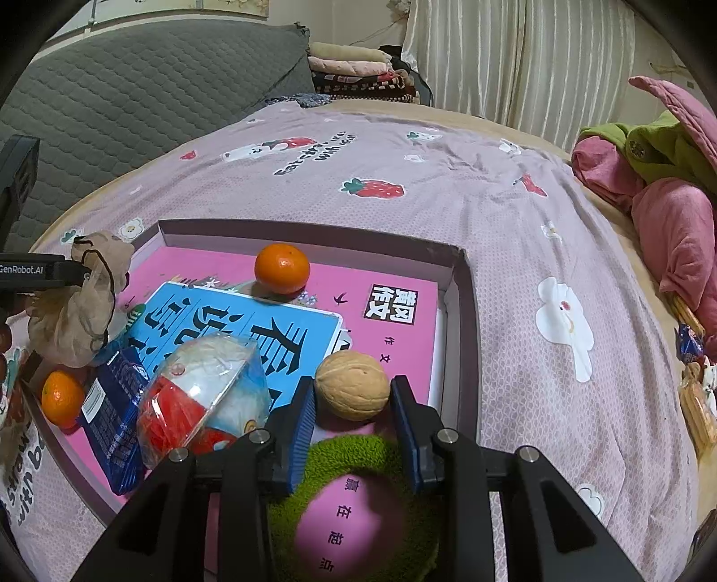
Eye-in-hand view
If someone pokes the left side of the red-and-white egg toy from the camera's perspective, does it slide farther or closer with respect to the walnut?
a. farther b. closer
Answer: b
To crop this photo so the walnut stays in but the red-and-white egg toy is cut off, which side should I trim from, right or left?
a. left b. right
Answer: a
